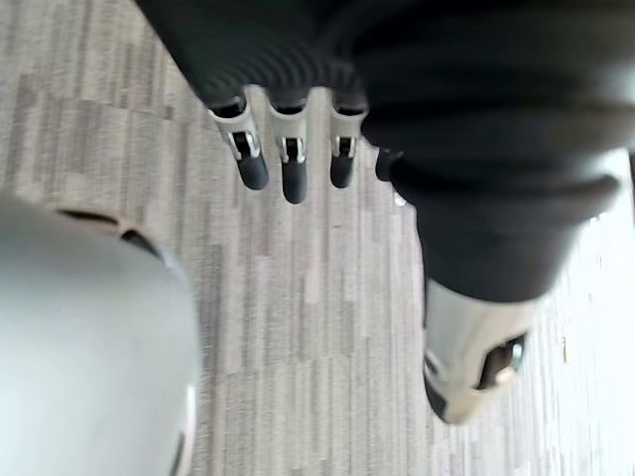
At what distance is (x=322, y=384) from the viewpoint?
65.6cm

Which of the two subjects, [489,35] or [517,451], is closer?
[489,35]

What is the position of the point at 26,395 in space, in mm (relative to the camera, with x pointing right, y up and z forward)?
(-87, -43, 86)

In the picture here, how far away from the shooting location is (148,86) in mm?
513

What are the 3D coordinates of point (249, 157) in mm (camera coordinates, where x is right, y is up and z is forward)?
(-41, 47, 161)

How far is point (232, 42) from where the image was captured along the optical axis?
2.71 inches

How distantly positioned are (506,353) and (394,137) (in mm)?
62

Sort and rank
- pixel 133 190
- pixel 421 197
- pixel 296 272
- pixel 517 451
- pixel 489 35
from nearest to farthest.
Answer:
pixel 489 35
pixel 421 197
pixel 133 190
pixel 296 272
pixel 517 451

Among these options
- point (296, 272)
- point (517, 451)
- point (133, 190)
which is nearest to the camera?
point (133, 190)

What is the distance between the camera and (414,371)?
2.595 ft

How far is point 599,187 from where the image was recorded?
5.8 cm

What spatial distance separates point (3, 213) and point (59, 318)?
55 mm

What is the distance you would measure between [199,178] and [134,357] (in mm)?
464

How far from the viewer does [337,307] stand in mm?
692

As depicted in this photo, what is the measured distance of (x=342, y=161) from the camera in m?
0.166

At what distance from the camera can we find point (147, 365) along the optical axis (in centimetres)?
14.8

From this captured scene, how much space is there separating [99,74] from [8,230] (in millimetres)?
515

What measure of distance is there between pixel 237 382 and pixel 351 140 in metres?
0.537

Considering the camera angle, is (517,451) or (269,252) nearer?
(269,252)

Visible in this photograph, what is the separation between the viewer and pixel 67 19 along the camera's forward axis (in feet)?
1.527

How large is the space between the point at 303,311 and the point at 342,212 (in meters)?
0.253

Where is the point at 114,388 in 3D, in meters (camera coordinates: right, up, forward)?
(-0.085, -0.057, 0.121)

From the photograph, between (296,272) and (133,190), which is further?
(296,272)
